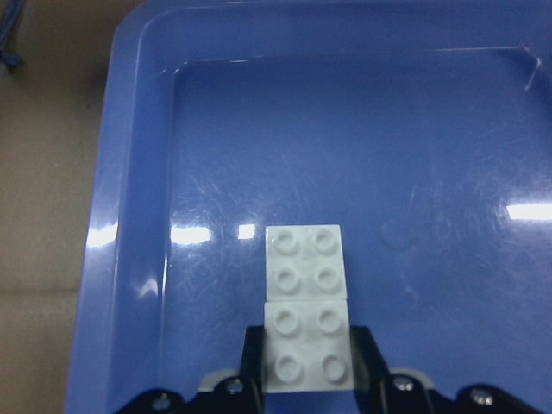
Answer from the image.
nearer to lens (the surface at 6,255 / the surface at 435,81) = surface at 6,255
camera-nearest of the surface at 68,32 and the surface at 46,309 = surface at 46,309
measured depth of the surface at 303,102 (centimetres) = 22.6
